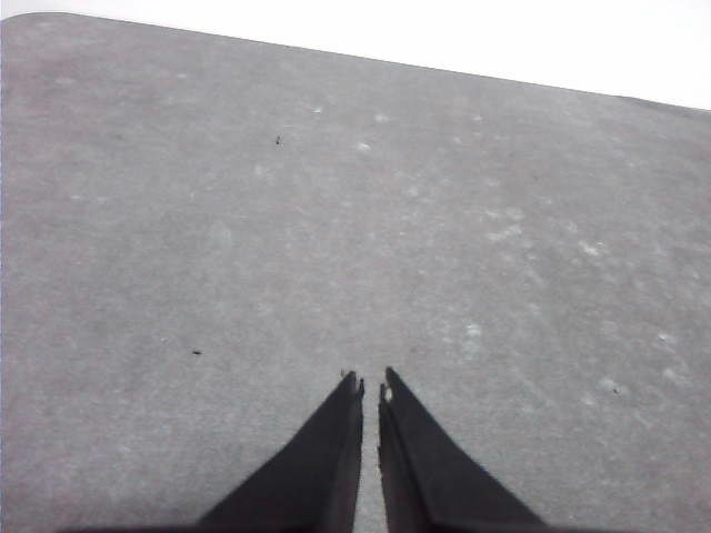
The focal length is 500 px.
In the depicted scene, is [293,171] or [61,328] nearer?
[61,328]

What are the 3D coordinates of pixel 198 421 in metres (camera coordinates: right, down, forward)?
(-0.076, 0.069, 0.226)

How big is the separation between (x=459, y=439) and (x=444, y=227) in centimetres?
18.4

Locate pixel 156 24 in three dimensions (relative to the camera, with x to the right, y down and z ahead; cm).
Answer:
(-27.7, -31.2, 65.7)

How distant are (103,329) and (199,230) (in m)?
0.097

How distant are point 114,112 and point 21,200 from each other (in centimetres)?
14.8

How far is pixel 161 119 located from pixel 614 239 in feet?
1.308

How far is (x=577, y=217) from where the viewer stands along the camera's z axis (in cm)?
42.7

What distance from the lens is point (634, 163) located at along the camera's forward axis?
538 mm

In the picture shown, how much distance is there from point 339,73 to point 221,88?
0.159 meters

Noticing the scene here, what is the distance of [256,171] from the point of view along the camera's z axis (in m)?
0.405

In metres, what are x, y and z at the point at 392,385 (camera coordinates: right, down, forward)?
(0.005, 0.028, 0.118)

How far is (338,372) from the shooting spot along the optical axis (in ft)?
0.849

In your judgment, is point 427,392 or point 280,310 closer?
point 427,392

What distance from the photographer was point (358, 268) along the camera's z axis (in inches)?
12.98

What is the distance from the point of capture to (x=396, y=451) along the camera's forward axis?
0.294ft

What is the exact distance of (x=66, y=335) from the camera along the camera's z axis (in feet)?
0.823

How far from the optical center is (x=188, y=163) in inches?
15.66

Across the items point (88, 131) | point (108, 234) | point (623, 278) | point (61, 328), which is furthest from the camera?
point (88, 131)

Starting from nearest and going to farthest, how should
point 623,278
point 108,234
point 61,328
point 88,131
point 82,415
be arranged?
point 82,415, point 61,328, point 108,234, point 623,278, point 88,131

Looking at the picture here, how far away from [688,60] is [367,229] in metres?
0.590

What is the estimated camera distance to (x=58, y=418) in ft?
0.711

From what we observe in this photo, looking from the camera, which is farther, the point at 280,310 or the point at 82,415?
the point at 280,310
